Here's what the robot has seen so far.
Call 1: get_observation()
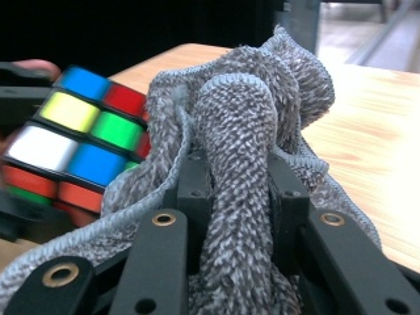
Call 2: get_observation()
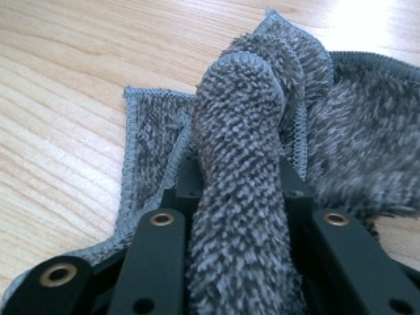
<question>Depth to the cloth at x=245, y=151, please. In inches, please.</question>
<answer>2.9</answer>
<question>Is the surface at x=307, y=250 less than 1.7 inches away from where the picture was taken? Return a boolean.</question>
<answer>false</answer>
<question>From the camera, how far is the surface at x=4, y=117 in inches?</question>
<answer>5.3</answer>
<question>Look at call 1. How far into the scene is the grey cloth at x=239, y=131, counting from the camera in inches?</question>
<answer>3.3</answer>
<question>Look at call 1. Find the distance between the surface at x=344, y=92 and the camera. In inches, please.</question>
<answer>16.1</answer>
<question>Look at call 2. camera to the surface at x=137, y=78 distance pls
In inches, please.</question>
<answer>5.9</answer>
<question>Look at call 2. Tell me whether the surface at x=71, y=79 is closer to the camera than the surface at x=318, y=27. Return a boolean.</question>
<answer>true</answer>
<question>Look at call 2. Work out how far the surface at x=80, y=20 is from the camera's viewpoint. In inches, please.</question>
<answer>7.0</answer>
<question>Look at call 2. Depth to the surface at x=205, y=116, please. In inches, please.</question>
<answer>3.3</answer>
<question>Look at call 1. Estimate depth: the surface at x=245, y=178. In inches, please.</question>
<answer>3.0</answer>
